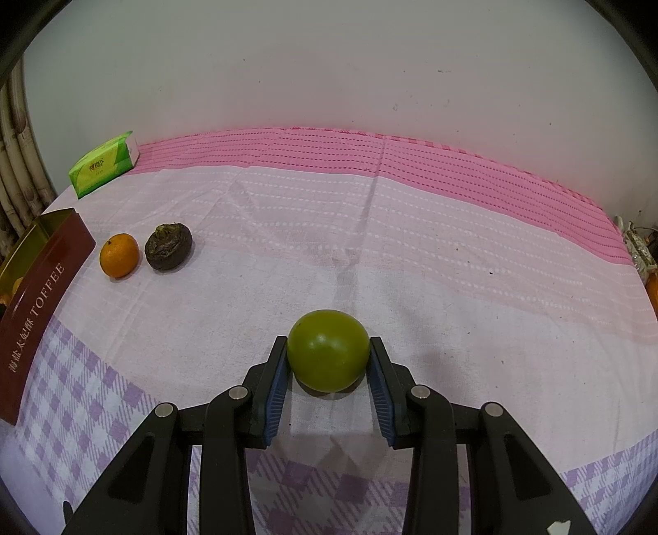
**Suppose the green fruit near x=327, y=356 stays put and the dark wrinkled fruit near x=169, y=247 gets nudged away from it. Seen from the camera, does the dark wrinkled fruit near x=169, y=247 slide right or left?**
Left

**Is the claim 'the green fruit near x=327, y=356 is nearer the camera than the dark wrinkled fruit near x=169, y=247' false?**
No

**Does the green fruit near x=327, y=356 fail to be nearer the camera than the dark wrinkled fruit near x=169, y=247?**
No

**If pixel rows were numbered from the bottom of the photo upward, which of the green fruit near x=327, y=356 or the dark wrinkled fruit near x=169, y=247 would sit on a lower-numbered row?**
The green fruit

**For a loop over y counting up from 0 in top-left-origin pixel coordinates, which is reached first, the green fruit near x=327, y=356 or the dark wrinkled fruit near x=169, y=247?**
The dark wrinkled fruit

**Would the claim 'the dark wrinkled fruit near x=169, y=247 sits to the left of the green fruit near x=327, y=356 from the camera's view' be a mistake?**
No

